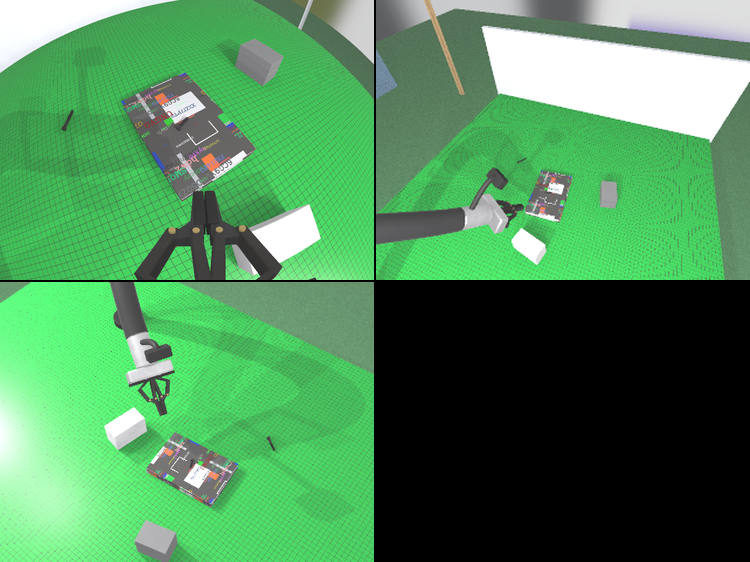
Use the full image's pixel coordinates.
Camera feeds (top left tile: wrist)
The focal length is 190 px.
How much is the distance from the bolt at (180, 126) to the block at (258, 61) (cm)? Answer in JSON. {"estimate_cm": 19.4}
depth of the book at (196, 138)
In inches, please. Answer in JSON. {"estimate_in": 10.0}
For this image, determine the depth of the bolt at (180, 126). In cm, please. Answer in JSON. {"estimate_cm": 25.4}
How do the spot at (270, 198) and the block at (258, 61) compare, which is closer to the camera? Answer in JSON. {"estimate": "spot at (270, 198)"}
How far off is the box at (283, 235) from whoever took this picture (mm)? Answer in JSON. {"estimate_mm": 158}
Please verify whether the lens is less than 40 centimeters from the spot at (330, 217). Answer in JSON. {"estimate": true}
